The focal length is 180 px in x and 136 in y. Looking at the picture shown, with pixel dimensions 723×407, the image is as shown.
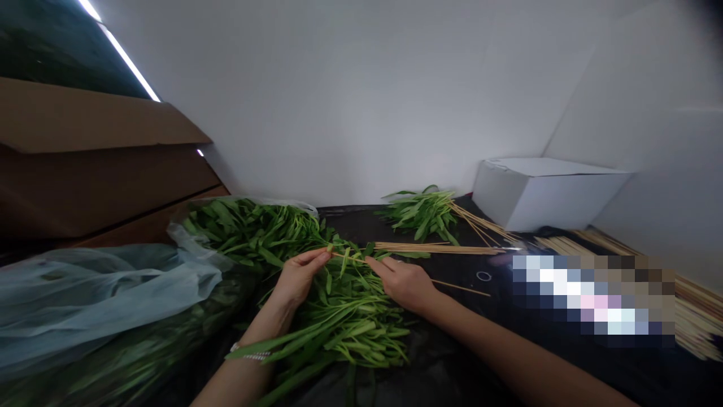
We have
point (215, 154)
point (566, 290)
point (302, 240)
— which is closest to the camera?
point (566, 290)

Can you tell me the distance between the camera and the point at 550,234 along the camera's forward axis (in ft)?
1.495

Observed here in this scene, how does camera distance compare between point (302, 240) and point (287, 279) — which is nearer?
point (287, 279)

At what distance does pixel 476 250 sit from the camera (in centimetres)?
43.1

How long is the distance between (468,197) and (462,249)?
1.201 feet

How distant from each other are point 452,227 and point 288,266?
0.461 m

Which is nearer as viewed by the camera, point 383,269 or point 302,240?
point 383,269

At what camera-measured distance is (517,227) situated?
1.589 feet

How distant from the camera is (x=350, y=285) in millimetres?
349

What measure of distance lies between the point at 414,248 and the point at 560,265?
26.8cm

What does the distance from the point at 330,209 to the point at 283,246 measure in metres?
0.293

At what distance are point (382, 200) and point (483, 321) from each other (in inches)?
21.79

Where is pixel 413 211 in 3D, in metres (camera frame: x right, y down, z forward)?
(0.153, 0.024, 0.595)

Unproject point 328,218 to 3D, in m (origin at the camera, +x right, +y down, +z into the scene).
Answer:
(-0.153, 0.064, 0.684)

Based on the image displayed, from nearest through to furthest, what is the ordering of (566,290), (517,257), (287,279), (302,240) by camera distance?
(287,279)
(566,290)
(517,257)
(302,240)

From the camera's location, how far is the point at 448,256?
0.428 m

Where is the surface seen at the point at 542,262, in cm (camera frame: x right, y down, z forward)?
(34.4, 14.6, 34.6)

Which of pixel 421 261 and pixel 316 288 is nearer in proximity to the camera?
pixel 316 288

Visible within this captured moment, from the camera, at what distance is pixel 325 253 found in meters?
0.322

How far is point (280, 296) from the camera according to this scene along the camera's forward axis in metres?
0.267

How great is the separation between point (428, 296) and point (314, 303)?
0.632ft

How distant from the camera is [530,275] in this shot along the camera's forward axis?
36.3 cm

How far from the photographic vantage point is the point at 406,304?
10.35 inches
